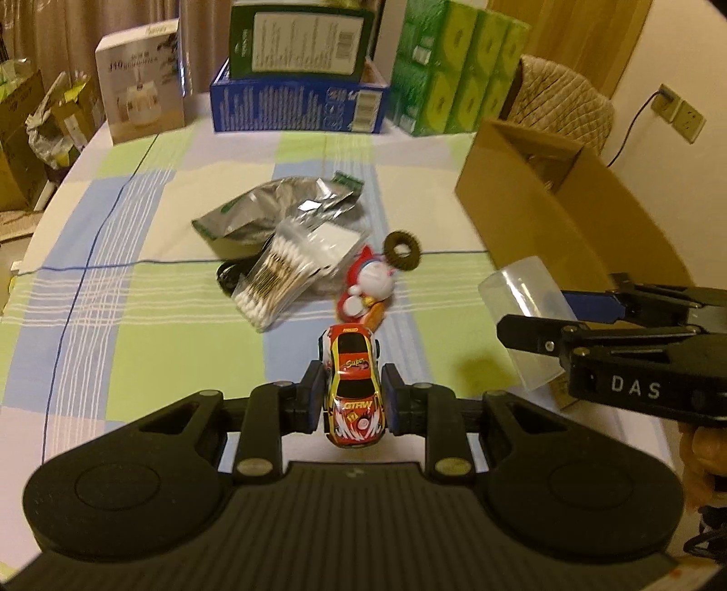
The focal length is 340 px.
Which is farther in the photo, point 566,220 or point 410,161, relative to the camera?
point 410,161

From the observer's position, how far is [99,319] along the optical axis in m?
0.268

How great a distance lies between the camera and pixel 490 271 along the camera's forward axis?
38.9 centimetres

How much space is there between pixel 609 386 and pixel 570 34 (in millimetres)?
882

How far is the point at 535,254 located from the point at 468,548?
0.330 metres

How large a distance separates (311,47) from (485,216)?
338 millimetres

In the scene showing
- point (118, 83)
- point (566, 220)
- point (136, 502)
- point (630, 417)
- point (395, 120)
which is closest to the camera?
point (136, 502)

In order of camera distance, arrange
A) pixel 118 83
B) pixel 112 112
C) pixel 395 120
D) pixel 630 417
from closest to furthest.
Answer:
pixel 630 417, pixel 118 83, pixel 112 112, pixel 395 120

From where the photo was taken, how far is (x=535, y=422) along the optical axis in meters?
0.078

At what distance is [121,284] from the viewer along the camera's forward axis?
0.295m

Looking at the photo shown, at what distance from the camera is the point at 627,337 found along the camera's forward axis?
104mm

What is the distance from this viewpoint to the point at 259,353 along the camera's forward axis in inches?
11.19

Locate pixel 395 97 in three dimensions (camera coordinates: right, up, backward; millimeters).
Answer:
(72, 342, -537)

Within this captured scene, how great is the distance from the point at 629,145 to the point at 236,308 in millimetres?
1041

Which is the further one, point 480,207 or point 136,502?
point 480,207

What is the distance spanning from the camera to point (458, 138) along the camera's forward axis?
1.918 ft

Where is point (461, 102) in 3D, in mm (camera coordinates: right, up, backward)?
(197, 343, -535)

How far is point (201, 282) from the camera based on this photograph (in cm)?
31.6

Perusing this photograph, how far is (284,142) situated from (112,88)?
30.4 centimetres

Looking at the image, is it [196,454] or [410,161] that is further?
[410,161]

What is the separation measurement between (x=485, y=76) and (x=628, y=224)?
0.366 metres

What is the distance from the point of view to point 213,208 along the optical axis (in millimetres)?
375

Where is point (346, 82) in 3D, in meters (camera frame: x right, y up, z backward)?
(-0.014, 0.312, -0.447)
